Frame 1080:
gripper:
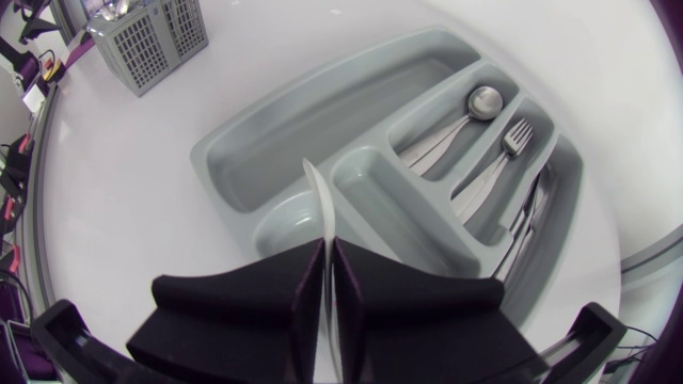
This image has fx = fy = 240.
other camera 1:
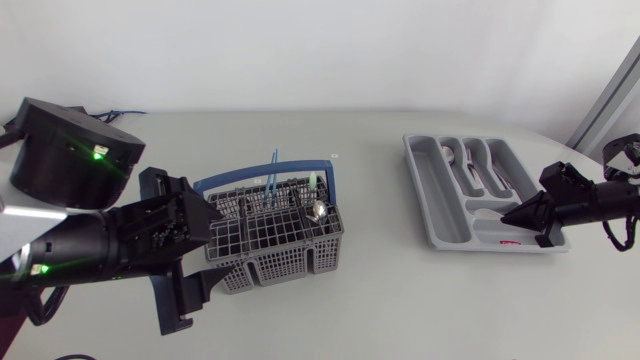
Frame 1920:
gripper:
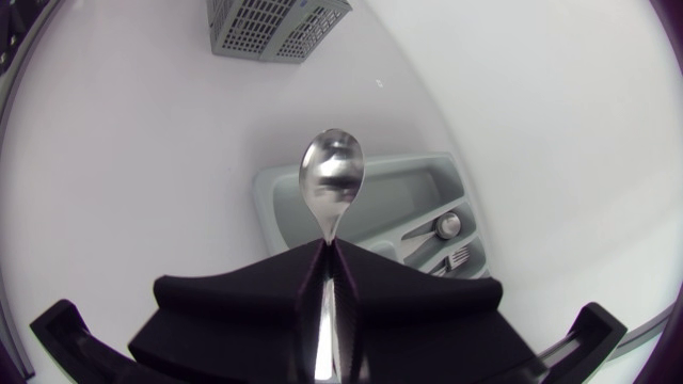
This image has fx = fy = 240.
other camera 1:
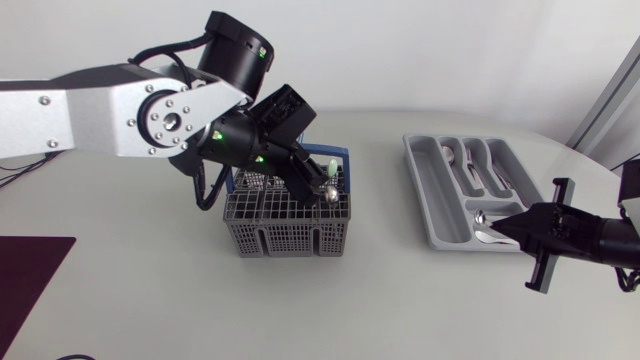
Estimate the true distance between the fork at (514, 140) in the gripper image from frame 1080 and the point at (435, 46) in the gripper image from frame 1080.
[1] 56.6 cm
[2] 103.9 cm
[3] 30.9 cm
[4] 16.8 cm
[4] 16.8 cm
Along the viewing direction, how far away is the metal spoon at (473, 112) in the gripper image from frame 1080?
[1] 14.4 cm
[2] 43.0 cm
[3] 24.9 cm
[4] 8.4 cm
[3] 24.9 cm
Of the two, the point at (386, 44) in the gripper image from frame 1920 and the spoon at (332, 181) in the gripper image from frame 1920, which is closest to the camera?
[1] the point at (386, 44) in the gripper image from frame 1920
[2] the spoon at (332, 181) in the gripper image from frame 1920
[2] the spoon at (332, 181) in the gripper image from frame 1920
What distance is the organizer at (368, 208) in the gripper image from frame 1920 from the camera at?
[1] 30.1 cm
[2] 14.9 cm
[1] 30.1 cm
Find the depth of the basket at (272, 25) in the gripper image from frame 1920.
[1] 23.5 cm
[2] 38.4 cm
[1] 23.5 cm
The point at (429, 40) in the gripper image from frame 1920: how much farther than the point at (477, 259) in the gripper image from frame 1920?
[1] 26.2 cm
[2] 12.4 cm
[1] 26.2 cm
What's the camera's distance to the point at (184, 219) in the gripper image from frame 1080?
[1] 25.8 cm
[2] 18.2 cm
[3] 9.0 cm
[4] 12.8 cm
[2] 18.2 cm
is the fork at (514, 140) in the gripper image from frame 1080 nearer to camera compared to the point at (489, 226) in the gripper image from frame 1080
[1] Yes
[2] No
[2] No
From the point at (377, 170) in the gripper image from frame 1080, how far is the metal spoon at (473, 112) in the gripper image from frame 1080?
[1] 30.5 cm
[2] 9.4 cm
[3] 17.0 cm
[3] 17.0 cm
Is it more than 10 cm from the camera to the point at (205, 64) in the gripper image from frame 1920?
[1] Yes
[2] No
[1] Yes
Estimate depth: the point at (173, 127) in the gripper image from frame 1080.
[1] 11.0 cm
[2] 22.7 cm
[2] 22.7 cm
